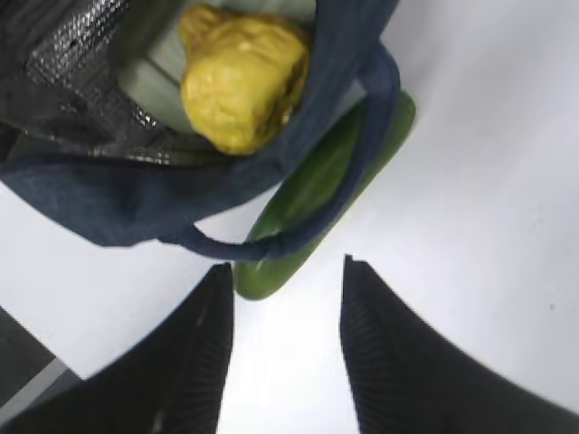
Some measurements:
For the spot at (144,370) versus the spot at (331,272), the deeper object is the spot at (331,272).
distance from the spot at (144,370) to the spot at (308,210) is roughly 21 cm
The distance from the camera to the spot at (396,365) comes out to 7 cm.
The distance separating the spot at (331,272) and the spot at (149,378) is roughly 26 cm.
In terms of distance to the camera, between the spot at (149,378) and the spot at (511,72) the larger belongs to the spot at (511,72).
